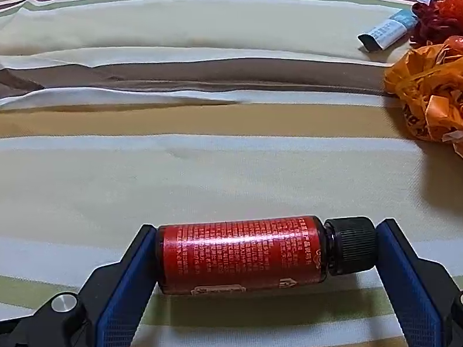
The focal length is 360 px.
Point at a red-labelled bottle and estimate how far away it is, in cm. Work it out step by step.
Pixel: (267, 253)
Edges: (264, 219), (268, 289)
Size in pixels = √((268 - 264)² + (289 - 219)²) = 70 px
True size ≈ 2.2 cm
Depth = focal length × true size / size in pixels = 360 × 2.2 / 70 = 11.3 cm
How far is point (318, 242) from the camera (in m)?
0.105
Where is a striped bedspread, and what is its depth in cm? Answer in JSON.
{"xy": [59, 106], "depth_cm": 17.2}
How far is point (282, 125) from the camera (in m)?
0.175
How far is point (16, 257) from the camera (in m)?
0.115
